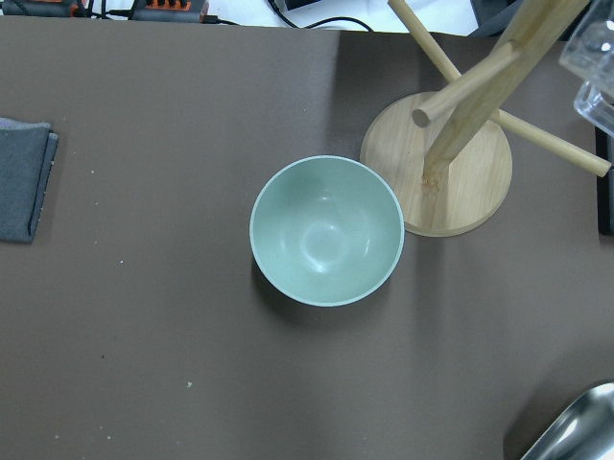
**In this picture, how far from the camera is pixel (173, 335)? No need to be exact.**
43 cm

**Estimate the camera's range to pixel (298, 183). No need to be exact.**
41 cm

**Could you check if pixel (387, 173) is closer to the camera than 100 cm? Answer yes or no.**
yes

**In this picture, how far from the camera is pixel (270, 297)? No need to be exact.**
43 cm

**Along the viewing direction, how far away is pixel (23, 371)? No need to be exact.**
43 cm

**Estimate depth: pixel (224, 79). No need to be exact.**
48 cm

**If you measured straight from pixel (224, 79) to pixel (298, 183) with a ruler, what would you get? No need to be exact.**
16 cm

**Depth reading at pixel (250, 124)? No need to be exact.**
47 cm

